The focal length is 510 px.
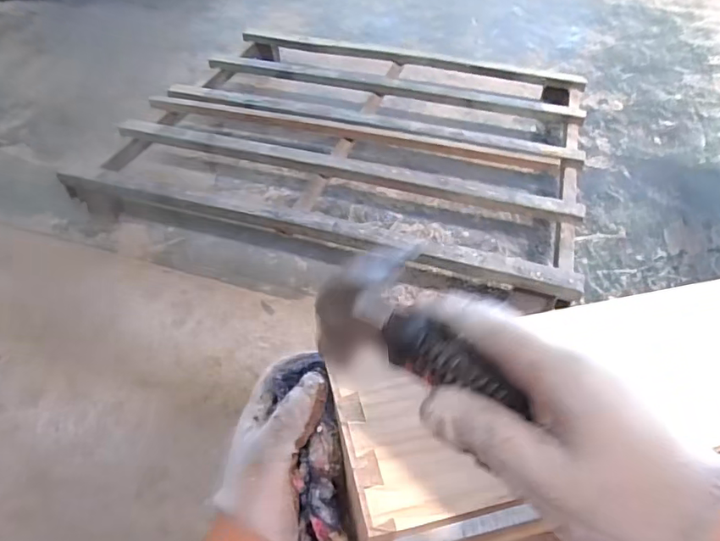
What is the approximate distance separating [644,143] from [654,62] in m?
0.614

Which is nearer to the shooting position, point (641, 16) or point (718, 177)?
point (718, 177)

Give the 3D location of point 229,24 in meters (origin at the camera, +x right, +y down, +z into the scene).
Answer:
(-0.569, -1.069, 2.235)

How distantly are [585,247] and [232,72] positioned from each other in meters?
1.213

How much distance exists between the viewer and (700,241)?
126.2cm

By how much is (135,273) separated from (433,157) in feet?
2.747

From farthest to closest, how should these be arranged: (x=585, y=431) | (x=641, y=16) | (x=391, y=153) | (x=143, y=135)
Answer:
(x=641, y=16) > (x=391, y=153) > (x=143, y=135) > (x=585, y=431)

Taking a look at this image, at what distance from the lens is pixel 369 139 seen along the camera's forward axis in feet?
4.777

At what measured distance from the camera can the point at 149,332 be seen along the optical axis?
1019 millimetres

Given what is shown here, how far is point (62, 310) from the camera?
107.8cm

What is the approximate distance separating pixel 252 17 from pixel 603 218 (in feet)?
5.832

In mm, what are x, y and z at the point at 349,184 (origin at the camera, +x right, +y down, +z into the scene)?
(-28, -225, 1347)

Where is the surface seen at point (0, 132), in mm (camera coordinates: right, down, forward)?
(-1076, -412, 1538)

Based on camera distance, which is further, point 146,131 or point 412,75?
point 412,75

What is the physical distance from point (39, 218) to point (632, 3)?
2584mm

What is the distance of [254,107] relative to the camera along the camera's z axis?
1440mm

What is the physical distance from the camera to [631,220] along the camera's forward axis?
51.14 inches

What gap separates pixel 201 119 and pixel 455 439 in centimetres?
156.1

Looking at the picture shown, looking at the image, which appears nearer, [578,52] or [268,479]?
[268,479]

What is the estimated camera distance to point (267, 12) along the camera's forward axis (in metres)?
2.314

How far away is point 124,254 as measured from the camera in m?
1.175

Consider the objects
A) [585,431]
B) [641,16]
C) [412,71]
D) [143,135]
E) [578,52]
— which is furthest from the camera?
[641,16]

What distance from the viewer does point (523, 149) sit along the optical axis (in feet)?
4.285
